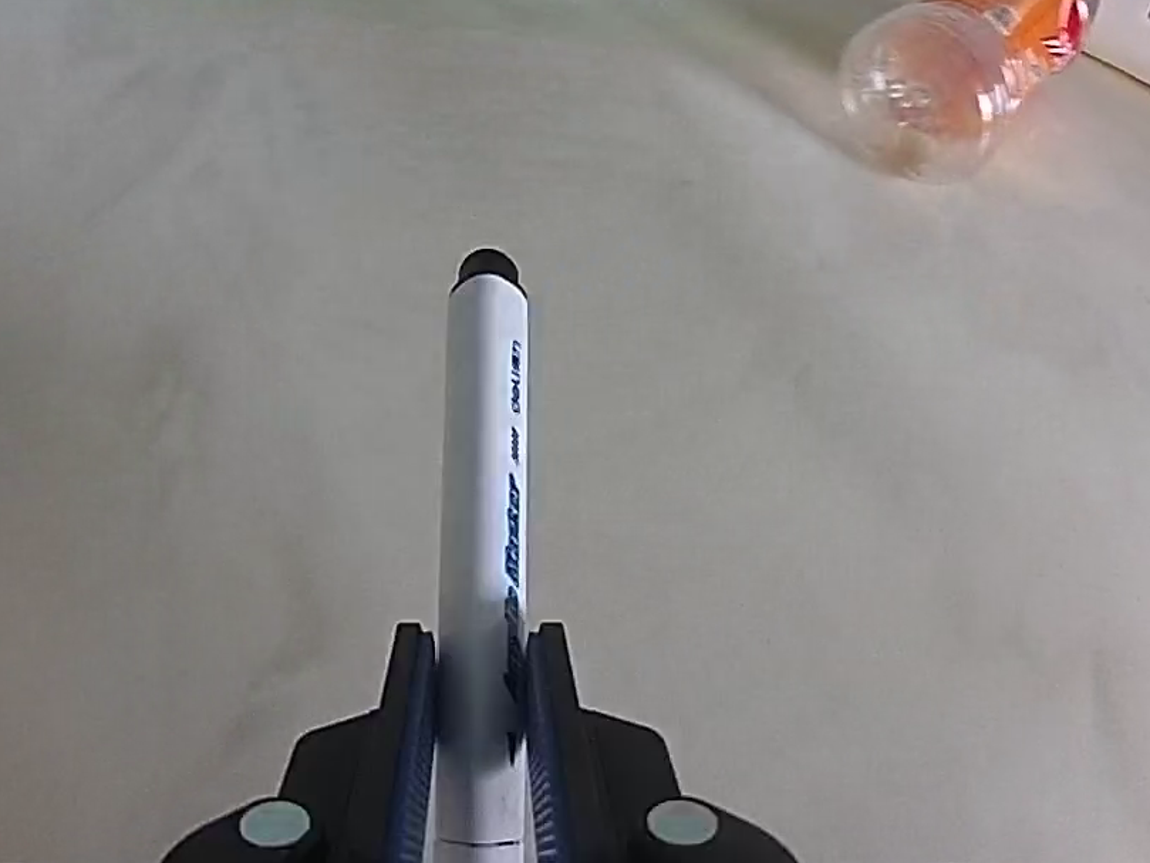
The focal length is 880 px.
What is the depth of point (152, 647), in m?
0.208
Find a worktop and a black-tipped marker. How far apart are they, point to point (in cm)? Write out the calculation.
Worktop: pixel (49, 418), depth ≈ 24.0 cm
Black-tipped marker: pixel (479, 562), depth ≈ 12.2 cm
Difference in the image plane ≈ 13.3 cm
Depth difference = 24.0 - 12.2 = 11.8 cm
Distance = √(difference in the image plane² + depth difference²) = √(13.3² + 11.8²) = 17.8 cm
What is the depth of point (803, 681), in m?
0.206
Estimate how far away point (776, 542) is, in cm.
22.4
